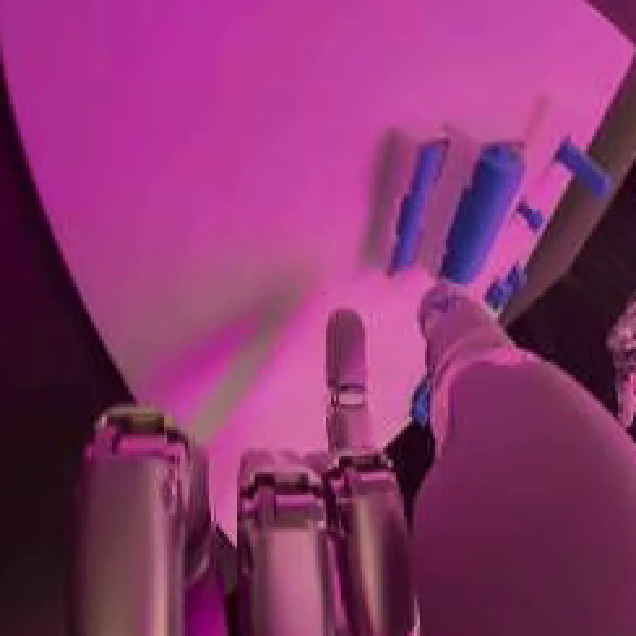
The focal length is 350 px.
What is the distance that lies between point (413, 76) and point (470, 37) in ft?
0.10

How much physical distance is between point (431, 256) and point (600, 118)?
0.798 ft

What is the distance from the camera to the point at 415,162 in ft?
0.41

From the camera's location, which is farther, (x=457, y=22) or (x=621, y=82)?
(x=621, y=82)

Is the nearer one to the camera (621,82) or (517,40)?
(517,40)

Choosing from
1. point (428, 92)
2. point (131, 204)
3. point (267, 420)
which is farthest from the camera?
point (267, 420)

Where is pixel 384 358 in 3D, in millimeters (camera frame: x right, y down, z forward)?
(47, 23, 244)

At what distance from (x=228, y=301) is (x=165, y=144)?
0.05m

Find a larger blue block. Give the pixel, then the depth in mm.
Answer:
(486, 212), 150 mm

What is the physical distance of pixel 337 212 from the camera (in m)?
0.14

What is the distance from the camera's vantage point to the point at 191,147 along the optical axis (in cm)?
8.9

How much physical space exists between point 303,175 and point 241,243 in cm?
2.7

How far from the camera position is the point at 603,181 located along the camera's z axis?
18.4cm

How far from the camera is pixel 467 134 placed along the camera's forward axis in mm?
133

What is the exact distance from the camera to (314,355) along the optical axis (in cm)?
18.3

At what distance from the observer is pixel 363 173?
0.13m

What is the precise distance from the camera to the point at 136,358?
0.11 metres

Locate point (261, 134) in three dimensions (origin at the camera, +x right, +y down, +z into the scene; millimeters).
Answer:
(-17, -42, 99)
